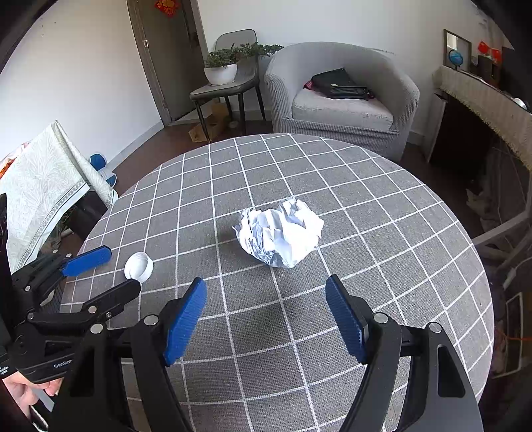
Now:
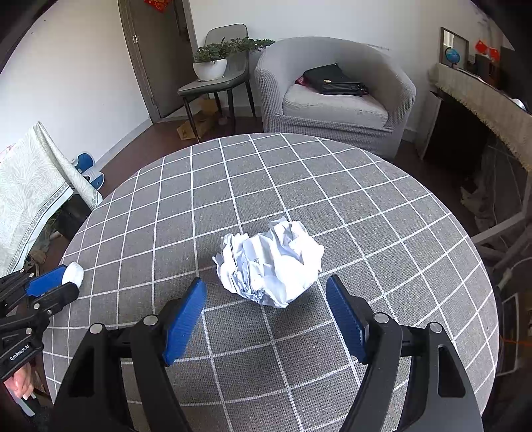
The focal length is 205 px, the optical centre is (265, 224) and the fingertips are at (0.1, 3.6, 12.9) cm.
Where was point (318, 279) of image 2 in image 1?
[319, 250]
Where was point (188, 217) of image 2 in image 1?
[209, 202]
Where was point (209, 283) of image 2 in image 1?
[227, 253]
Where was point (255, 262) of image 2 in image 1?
[267, 228]
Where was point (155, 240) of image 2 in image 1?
[178, 221]
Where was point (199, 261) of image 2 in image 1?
[218, 236]
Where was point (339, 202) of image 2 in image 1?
[339, 190]
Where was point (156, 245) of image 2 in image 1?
[180, 225]
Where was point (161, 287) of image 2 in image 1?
[184, 258]
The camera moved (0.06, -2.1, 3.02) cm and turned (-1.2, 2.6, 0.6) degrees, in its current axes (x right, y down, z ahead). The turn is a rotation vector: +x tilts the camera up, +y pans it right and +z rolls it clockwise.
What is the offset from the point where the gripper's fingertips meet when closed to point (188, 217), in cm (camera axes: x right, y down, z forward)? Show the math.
Match in image 1: (209, 202)
Lens distortion: small
Without the rotation = (209, 202) rotated by (1.2, -2.6, -0.6) degrees = (198, 198)
Shift in y = 198 - 217 = -19 px
Pixels from centre = 198 - 224 = -26 px
Depth = (focal length · move down - pixels from centre · move ahead) / shift = (205 · (-2.1) - (-26) · 3.02) / (-19) = (-430.5 - (-78.52)) / (-19) = -351.98 / (-19) = 18.5 cm
Right of the camera ≈ -7.3 cm
Down from the camera ≈ -0.6 cm
Offset = (right, down, depth) - fingertips = (-7.3, -0.6, 18.5) - (0.1, 3.6, 12.9) = (-7.4, -4.2, 5.6) cm
If I closed now, would that point be between the fingertips? no
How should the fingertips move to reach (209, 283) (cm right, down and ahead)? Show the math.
Match in image 1: (227, 253)
Lens distortion: small
Without the rotation = (227, 253) rotated by (1.2, -2.6, -0.6) degrees = (218, 249)
Shift in y = 249 - 283 = -34 px
Pixels from centre = 249 - 224 = 25 px
Depth = (focal length · move down - pixels from centre · move ahead) / shift = (205 · (-2.1) - 25 · 3.02) / (-34) = (-430.5 - 75.5) / (-34) = -506 / (-34) = 14.9 cm
Right of the camera ≈ -4.3 cm
Down from the camera ≈ 4.6 cm
Offset = (right, down, depth) - fingertips = (-4.3, 4.6, 14.9) - (0.1, 3.6, 12.9) = (-4.4, 1.0, 2.0) cm
If I closed now, would that point be between the fingertips? no
